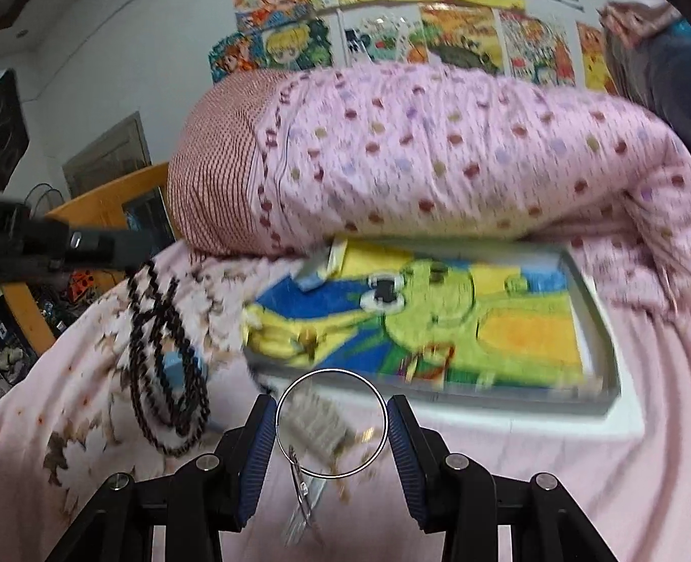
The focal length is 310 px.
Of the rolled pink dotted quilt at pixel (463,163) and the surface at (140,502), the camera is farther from the rolled pink dotted quilt at pixel (463,163).
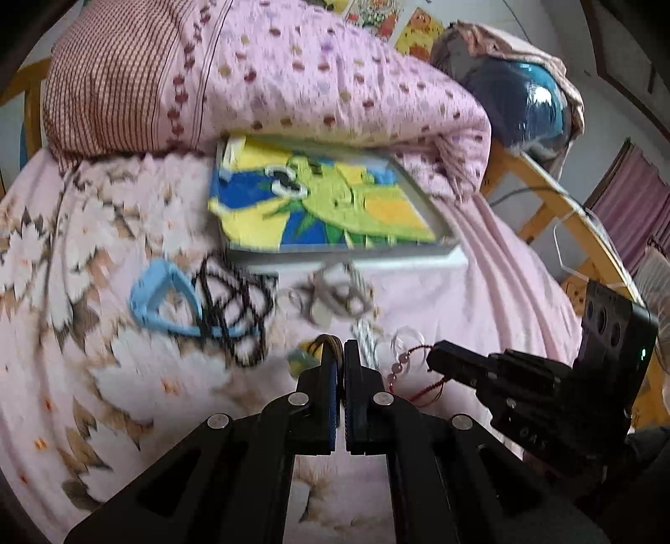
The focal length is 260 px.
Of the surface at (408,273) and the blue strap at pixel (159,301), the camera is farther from the surface at (408,273).
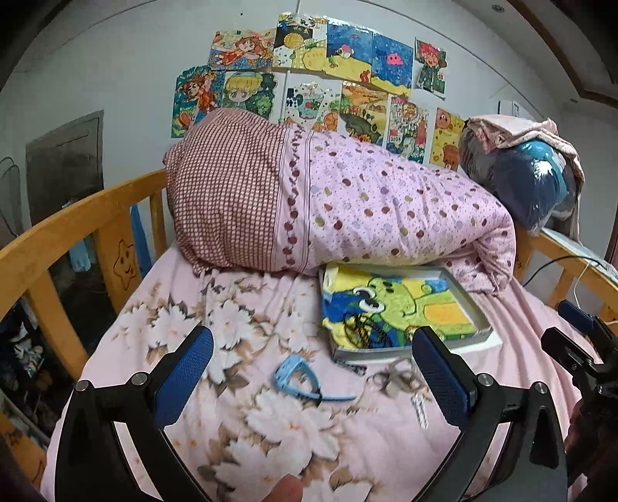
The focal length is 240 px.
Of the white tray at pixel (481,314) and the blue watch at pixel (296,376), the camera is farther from the white tray.
